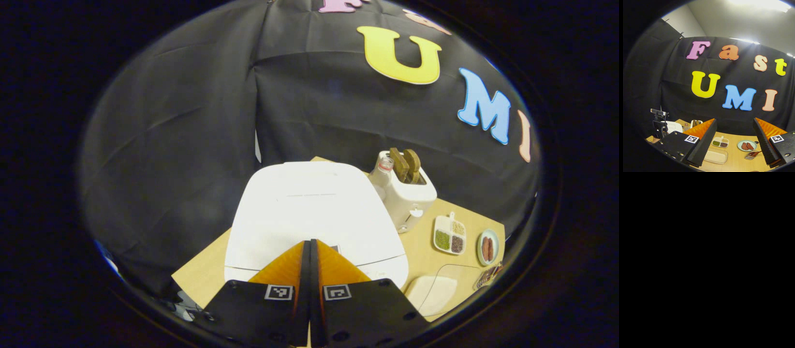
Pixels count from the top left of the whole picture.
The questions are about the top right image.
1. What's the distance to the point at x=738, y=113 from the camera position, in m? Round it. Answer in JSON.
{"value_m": 0.74}
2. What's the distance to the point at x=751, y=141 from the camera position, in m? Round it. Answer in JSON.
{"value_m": 0.49}
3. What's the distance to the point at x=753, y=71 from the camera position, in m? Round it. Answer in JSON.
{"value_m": 0.71}
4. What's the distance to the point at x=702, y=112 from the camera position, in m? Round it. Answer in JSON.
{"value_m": 0.83}
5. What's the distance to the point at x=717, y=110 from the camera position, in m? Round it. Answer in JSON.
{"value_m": 0.79}
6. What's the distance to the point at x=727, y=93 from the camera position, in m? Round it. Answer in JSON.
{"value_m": 0.77}
